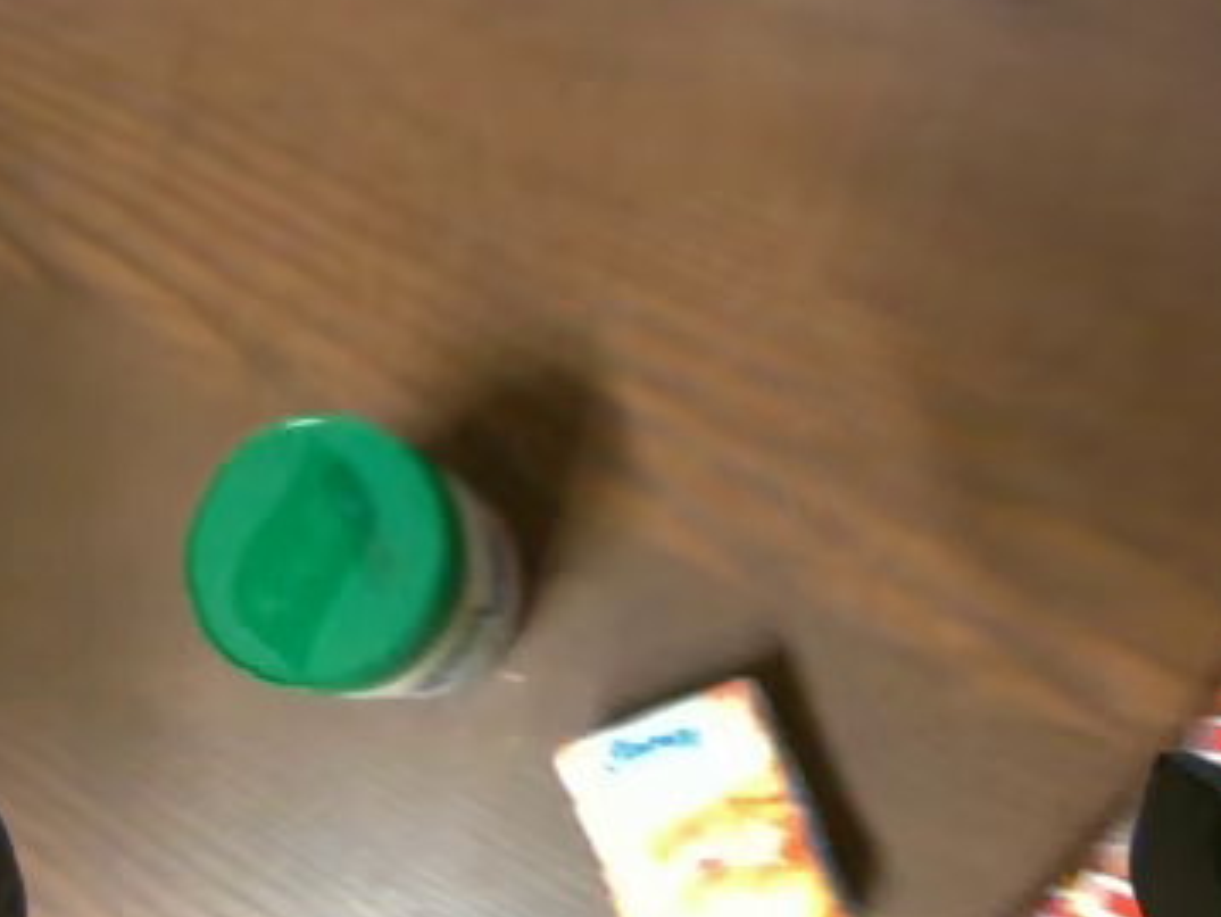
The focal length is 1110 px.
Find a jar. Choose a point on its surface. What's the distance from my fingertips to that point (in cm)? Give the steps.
Where the fingertips would meet: pixel (547, 879), depth ≈ 9.5 cm
Jar: pixel (349, 550), depth ≈ 25.5 cm
Ahead = object depth − fingertip depth = 25.5 − 9.5 = 16.0 cm
Right of the fingertips ≈ -4.6 cm
Down from the fingertips ≈ -1.7 cm
Straight-line distance = √(ahead² + right² + down²) = √(16.0² + (-4.6)² + (-1.7)²) = 16.7 cm
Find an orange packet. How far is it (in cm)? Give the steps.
Position in the image: (683, 785)
Edge pixels: (608, 890), (811, 810)
Span in the image = √((811 − 608)² + (890 − 810)²) = 218 px
True span ≈ 5.5 cm
Distance = focal length × true span ÷ span in the image = 1110 × 5.5 ÷ 218 = 28.0 cm
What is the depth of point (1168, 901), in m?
0.09
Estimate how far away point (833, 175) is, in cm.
33.9
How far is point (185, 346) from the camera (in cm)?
37.2
